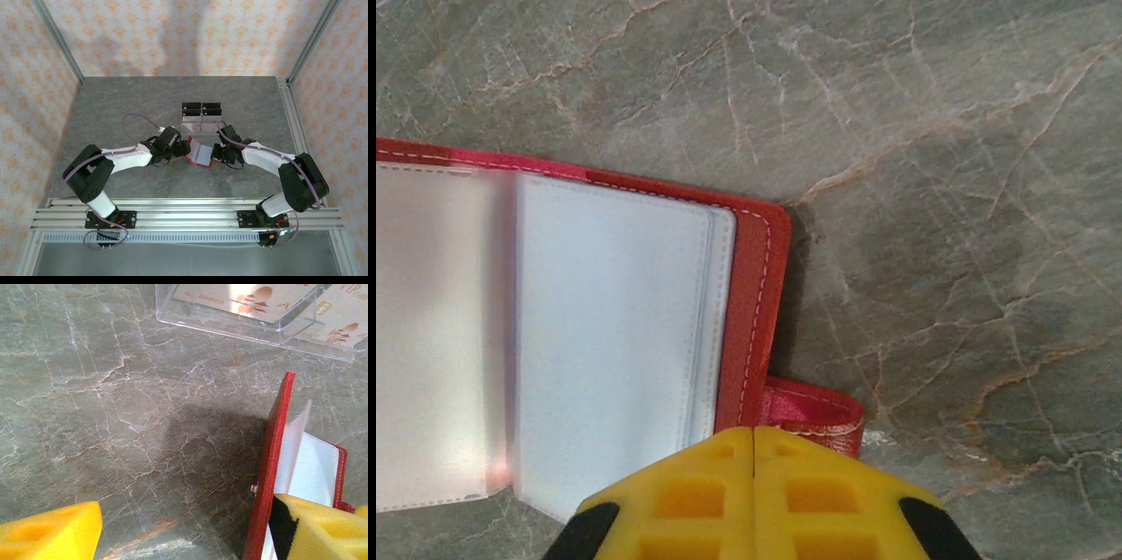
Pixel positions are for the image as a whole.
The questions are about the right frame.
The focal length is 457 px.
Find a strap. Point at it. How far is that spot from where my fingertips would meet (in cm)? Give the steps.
Where the fingertips would meet: pixel (755, 447), depth: about 9.3 cm
Strap: pixel (813, 411), depth: about 10.6 cm
Ahead = object depth - fingertip depth = 10.6 - 9.3 = 1.3 cm
Right of the fingertips: about 1.4 cm
Down from the fingertips: about -0.4 cm
Total distance = sqrt(ahead^2 + right^2 + down^2) = sqrt(1.3^2 + 1.4^2 + (-0.4)^2) = 2.0 cm
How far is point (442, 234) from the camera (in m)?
0.12
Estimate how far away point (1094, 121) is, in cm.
8.1
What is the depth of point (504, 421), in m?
0.13
